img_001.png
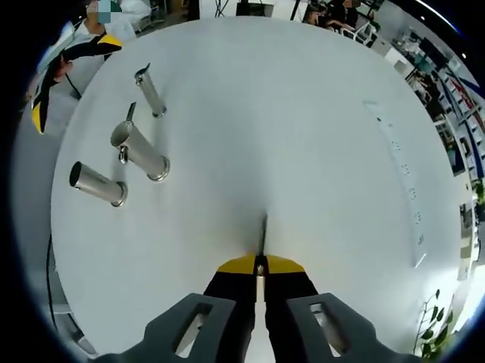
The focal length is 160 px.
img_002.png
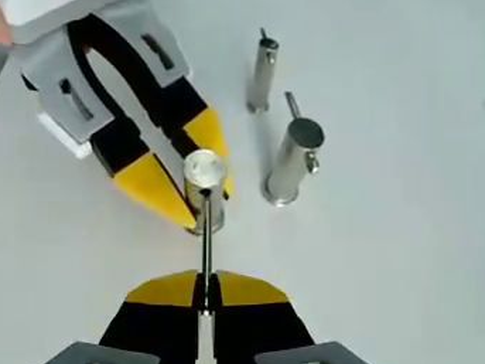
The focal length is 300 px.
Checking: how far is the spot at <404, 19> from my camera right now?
0.354 metres

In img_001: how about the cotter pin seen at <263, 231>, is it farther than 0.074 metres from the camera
yep

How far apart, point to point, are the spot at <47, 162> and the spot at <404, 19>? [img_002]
0.483 metres

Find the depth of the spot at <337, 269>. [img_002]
0.181 metres

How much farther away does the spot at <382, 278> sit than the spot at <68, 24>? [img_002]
0.063 metres

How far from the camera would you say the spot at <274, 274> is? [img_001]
0.078 metres

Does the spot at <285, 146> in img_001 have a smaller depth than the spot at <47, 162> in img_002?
yep

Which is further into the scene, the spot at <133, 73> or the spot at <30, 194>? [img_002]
the spot at <30, 194>

